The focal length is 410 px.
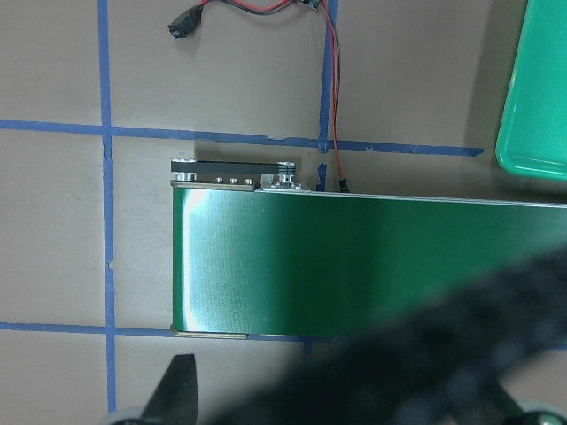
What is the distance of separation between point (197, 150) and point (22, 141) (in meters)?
0.192

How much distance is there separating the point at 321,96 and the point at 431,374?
12.36 inches

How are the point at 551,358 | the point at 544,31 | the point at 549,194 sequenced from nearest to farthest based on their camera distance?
the point at 544,31
the point at 549,194
the point at 551,358

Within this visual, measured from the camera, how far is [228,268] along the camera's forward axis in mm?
409

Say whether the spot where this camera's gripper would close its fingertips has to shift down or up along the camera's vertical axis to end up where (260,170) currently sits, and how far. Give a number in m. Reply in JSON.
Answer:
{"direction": "up", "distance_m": 0.101}

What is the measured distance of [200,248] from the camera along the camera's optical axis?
404mm

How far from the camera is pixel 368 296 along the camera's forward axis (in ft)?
1.378

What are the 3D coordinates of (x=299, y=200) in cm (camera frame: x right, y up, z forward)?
(1.2, 1.1, 39.9)

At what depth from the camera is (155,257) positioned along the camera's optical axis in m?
0.482

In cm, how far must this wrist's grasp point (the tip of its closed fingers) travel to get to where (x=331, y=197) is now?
25.1

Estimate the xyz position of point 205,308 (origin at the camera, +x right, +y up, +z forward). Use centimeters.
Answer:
(-8.3, -9.8, 41.5)

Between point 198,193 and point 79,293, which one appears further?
point 79,293

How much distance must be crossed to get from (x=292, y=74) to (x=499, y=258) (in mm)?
290

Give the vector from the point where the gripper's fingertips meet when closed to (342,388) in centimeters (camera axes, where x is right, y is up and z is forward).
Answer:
(1.8, -3.8, 6.4)

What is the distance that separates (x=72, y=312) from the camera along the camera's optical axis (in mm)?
492

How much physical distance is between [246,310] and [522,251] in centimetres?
28.9

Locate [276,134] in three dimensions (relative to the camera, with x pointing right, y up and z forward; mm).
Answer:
(-12, 87, 460)

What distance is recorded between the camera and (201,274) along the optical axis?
1.340 ft

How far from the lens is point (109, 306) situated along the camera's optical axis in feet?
1.616

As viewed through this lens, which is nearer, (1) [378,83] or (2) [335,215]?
(2) [335,215]

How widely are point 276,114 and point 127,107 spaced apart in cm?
16.4

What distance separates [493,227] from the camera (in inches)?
16.29

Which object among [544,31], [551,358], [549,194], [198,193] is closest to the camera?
[198,193]

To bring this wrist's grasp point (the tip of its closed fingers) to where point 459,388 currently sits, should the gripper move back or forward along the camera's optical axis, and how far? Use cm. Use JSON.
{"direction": "back", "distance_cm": 2.4}

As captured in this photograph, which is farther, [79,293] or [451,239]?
[79,293]

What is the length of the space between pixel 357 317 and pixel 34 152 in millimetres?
396

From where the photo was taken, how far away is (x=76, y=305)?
1.609ft
